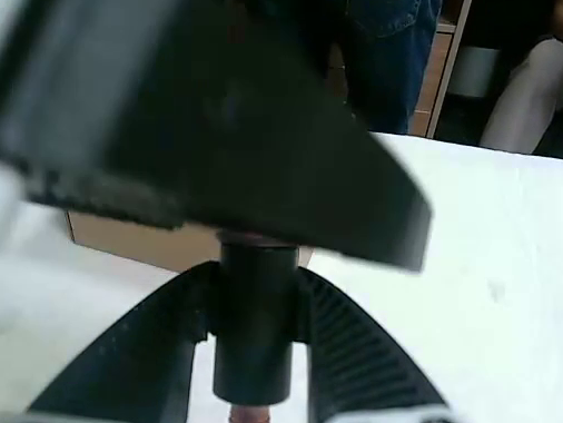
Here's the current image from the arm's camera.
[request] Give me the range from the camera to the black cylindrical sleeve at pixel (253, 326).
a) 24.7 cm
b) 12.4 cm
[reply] b
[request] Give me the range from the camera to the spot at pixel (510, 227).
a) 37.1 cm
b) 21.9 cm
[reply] a
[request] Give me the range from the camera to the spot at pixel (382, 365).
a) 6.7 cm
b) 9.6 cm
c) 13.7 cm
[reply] b
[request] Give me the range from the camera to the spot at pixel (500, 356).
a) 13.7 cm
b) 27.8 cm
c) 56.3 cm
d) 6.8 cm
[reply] b
